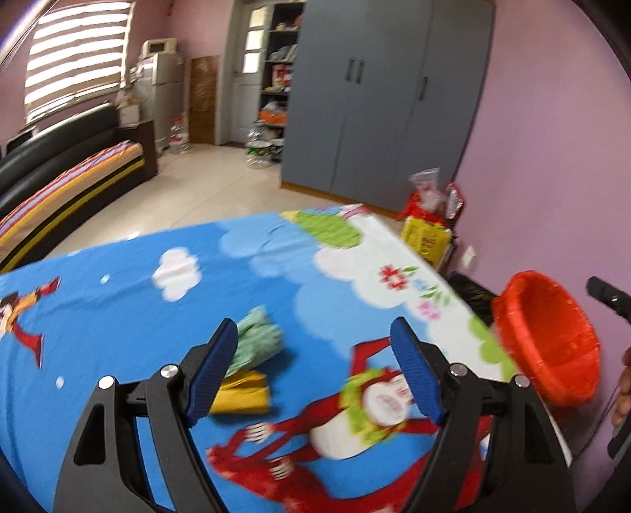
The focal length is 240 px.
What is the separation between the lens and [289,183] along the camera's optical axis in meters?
1.769

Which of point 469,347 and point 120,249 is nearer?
point 469,347

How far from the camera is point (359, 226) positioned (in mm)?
384

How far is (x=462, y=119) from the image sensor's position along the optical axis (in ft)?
3.694

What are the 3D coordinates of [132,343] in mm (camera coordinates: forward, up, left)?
(177, -82, 177)

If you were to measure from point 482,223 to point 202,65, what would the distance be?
128.55 inches

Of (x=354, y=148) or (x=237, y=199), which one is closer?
(x=354, y=148)

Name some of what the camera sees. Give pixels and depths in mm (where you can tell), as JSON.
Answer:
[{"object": "green mesh wad", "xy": [256, 341]}, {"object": "yellow wrapper", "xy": [241, 393], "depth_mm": 148}, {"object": "cartoon-print tablecloth", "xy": [118, 300], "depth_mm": 208}]

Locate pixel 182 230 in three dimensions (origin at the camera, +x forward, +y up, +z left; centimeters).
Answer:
(31.7, 4.2, 19.2)

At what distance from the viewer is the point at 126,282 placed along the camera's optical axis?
0.229m

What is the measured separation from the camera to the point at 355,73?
1157 mm

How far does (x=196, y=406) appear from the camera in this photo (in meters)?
0.062

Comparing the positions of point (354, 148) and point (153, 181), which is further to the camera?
point (153, 181)

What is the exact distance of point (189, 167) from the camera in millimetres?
2035

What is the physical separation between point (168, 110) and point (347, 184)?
2536mm

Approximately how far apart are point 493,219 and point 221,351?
109.8 cm

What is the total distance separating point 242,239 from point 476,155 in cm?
137.9

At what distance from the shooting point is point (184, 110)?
7.982ft
